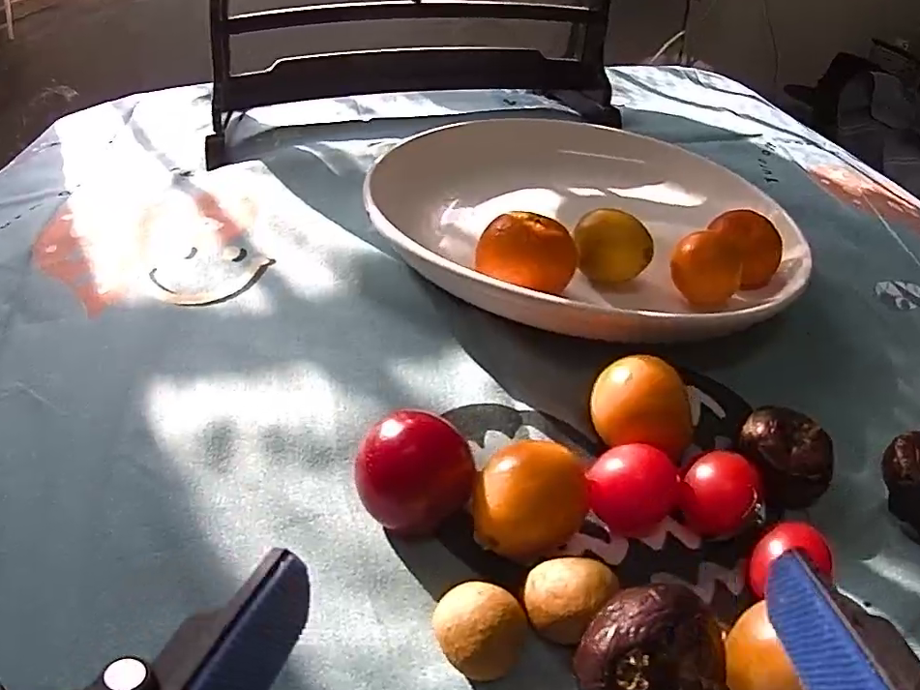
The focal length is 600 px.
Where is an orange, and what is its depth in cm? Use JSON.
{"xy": [527, 250], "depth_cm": 25.3}
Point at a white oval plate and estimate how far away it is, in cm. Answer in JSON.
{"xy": [436, 189], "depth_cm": 35.0}
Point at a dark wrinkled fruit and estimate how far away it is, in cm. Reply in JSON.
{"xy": [651, 656], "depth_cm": 13.5}
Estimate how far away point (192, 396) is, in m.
0.21
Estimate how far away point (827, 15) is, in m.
1.15
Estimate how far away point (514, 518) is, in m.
0.17
